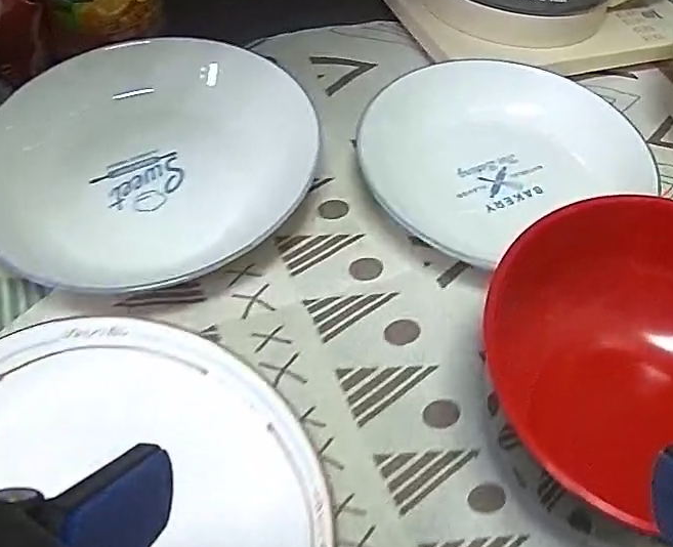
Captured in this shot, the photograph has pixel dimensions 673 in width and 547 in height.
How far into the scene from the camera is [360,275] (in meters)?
0.391

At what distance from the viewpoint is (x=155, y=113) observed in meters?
0.452

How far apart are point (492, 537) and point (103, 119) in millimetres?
323

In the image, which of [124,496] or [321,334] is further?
[321,334]

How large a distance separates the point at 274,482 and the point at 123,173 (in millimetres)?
215

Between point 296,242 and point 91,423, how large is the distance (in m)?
0.147

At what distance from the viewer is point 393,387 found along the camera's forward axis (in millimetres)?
349

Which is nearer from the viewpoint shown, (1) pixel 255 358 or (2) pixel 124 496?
(2) pixel 124 496

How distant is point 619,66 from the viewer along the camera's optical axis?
0.503m

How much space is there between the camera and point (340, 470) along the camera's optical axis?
0.321 metres

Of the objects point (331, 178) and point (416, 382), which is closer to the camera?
point (416, 382)

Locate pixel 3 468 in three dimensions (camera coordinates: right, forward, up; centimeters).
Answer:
(-14.7, 30.4, -8.5)

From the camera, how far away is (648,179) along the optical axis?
40.1 centimetres

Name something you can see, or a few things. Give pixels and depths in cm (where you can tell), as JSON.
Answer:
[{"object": "red bowl", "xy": [669, 355], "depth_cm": 33.4}, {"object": "large white plate", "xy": [95, 448]}, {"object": "patterned cloth", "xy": [403, 366], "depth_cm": 35.4}]

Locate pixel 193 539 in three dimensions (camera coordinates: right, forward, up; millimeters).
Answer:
(-60, 294, -108)

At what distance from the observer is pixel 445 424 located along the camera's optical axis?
0.338m

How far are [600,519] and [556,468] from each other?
8.8 centimetres

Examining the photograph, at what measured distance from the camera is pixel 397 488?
318 mm
